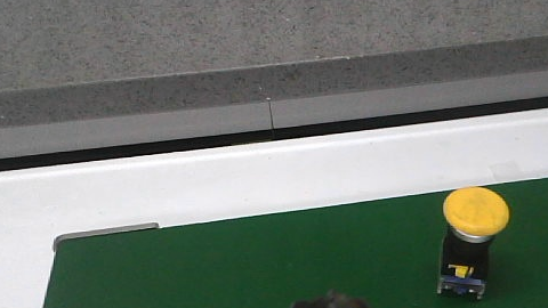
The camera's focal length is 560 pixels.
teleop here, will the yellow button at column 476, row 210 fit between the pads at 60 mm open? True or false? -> true
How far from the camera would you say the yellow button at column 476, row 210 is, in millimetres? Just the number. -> 331
